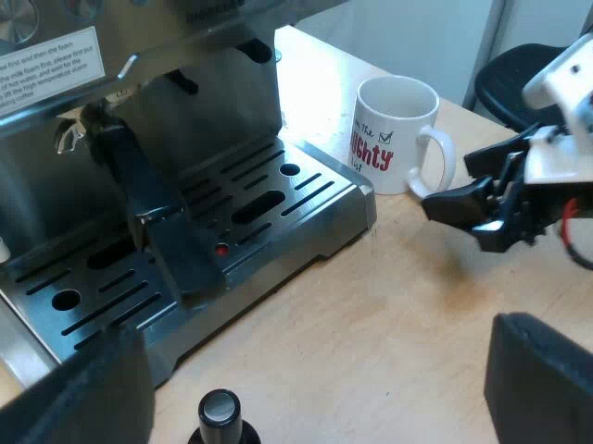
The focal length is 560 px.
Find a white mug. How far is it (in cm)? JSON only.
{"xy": [394, 134], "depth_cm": 52.8}
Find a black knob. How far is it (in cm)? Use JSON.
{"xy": [219, 412], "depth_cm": 32.6}
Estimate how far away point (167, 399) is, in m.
0.404
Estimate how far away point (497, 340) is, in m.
0.114
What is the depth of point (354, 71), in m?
0.767
